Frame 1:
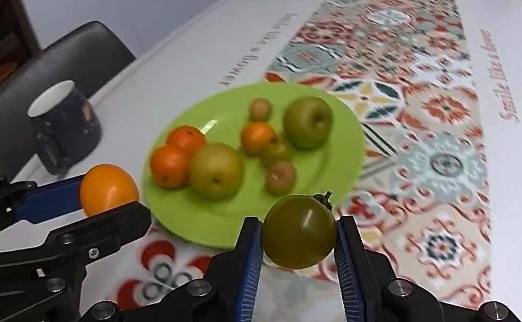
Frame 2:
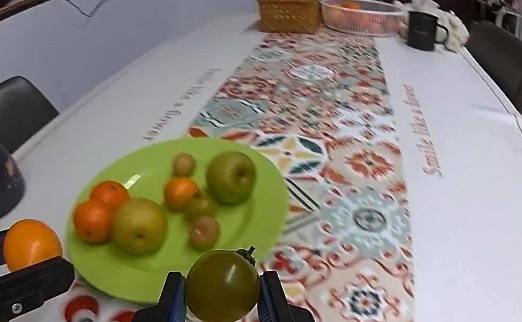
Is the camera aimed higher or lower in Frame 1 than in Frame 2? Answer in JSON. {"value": "lower"}
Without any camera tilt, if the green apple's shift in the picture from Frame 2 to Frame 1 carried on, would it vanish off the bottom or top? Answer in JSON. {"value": "top"}
